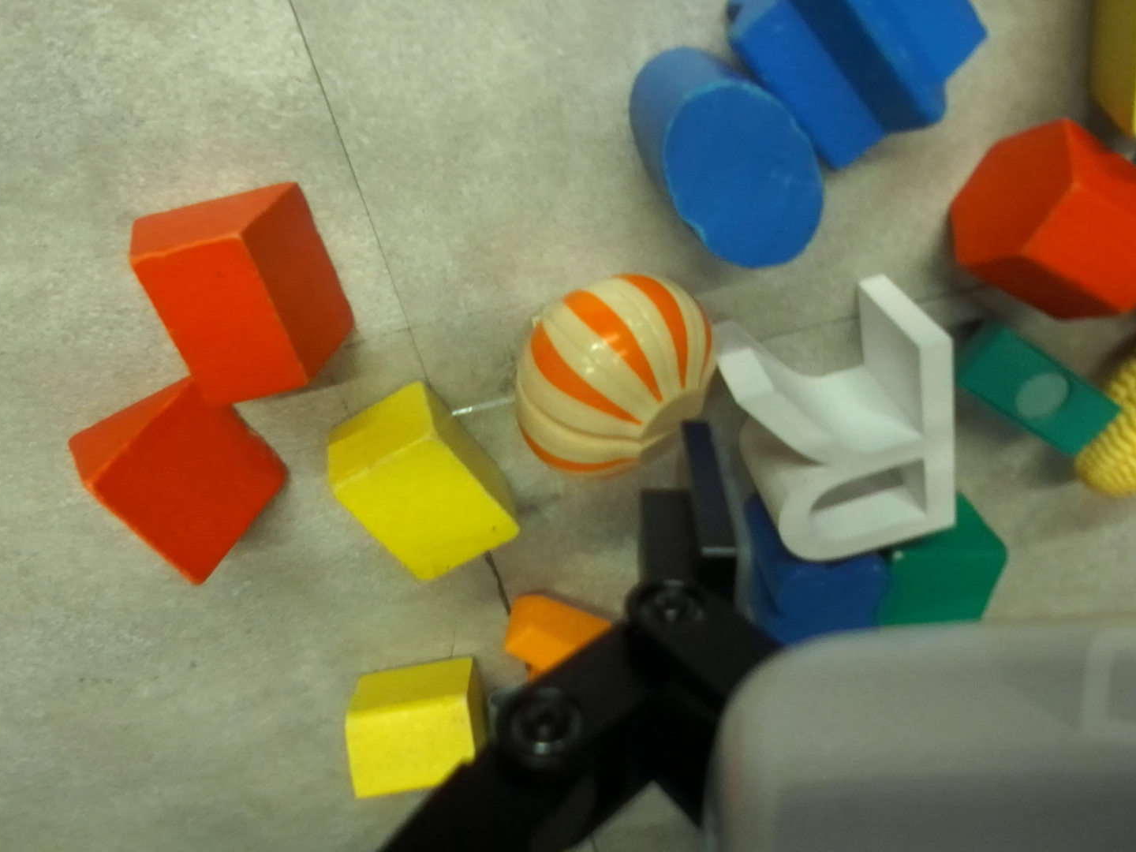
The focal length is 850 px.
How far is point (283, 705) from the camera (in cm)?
30.2
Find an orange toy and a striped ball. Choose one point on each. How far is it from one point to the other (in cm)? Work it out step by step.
Orange toy: pixel (230, 261), depth ~ 18.3 cm
Striped ball: pixel (619, 362), depth ~ 19.4 cm
Offset across the image ~ 8.7 cm
Depth offset = 19.4 - 18.3 = 1.1 cm
Straight-line distance = sqrt(offset across the image**2 + depth offset**2) = sqrt(8.7**2 + 1.1**2) = 8.8 cm
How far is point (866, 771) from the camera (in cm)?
7.0
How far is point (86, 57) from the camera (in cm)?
18.4
